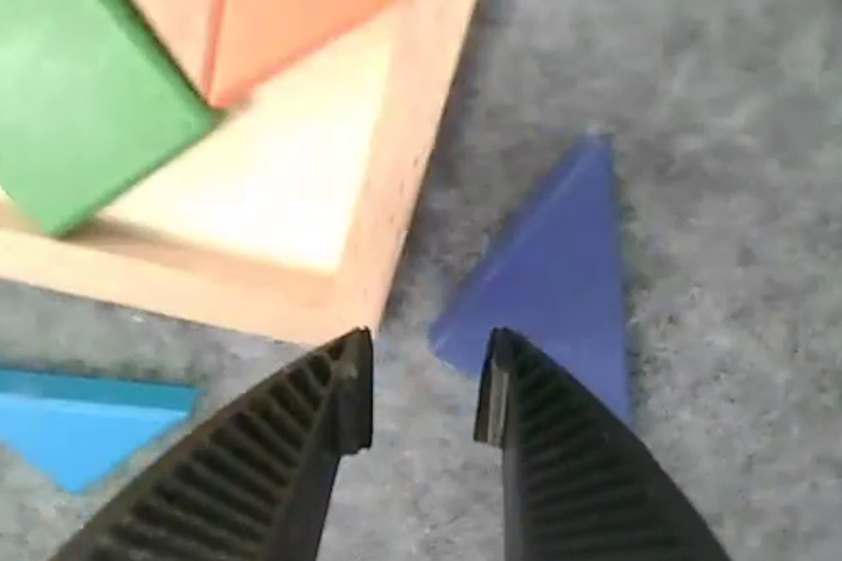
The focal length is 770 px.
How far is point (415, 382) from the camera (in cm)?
14.8
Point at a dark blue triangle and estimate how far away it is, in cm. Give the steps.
Location: (551, 273)
Endpoints: (454, 292), (622, 280)
Size in the image = √((622 - 454)² + (292 - 280)²) = 168 px
Real size ≈ 2.9 cm
Depth = focal length · real size / size in the image = 770 · 2.9 / 168 = 13.3 cm
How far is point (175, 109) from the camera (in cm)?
11.3
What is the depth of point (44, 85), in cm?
11.2
